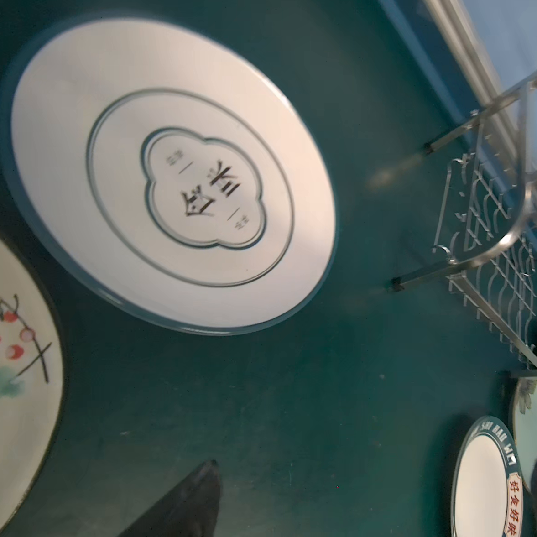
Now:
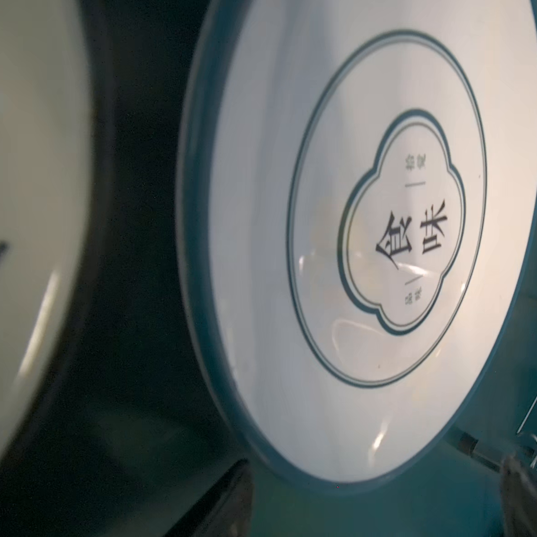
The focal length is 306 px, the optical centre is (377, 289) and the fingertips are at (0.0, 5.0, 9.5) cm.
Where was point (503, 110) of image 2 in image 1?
[219, 79]
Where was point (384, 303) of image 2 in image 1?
[219, 237]
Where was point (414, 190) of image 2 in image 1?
[188, 170]
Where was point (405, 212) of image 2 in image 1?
[192, 185]
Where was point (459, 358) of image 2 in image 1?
[312, 237]
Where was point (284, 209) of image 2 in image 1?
[111, 229]
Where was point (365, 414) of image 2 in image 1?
[254, 295]
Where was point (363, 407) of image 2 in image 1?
[254, 293]
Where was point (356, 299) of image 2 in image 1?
[196, 245]
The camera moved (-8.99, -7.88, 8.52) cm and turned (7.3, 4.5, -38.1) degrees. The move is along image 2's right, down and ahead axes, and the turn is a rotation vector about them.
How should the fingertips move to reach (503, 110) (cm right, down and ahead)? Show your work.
Same point in image 1: (219, 79)
Lens distortion: small, but non-square pixels can throw off triangulation
Depth ~ 14.8 cm
Right of the camera ~ 6.2 cm
Down from the camera ~ -8.2 cm
From the fingertips = (right, down, depth) - fingertips = (6.2, -8.2, 14.8) - (0.0, 5.0, 9.5) = (6.2, -13.2, 5.3) cm
Between the fingers? no
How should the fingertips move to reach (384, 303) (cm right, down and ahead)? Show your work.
Same point in image 1: (219, 237)
Lens distortion: small
With the camera's turn undone = (219, 237) rotated by (-7.3, -4.5, 38.1) degrees = (250, 179)
Parallax in x = 250 - 384 = -134 px
Pixels from centre = 250 - 377 = -127 px
Depth = (focal length * move right - pixels from centre * move ahead) / parallax = (306 * (-8.99) - (-127) * 8.52) / (-134) = (-2750.94 - (-1082.04)) / (-134) = -1668.9 / (-134) = 12.5 cm
Right of the camera = (x - centre x) * depth / focal length = (384 - 377) * 12.5 / 306 = 0.3 cm
Down from the camera = (y - centre y) * depth / focal length = (303 - 289) * 12.5 / 306 = 0.6 cm
From the fingertips = (right, down, depth) - fingertips = (0.3, 0.6, 12.5) - (0.0, 5.0, 9.5) = (0.3, -4.4, 3.0) cm
Between the fingers? no
